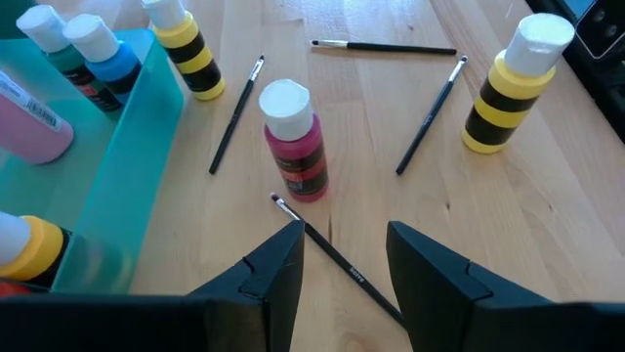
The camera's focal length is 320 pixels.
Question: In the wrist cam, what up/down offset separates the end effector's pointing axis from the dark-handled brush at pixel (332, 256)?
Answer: Down 70 mm

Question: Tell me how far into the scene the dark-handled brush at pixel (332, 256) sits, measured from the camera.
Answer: 219 mm

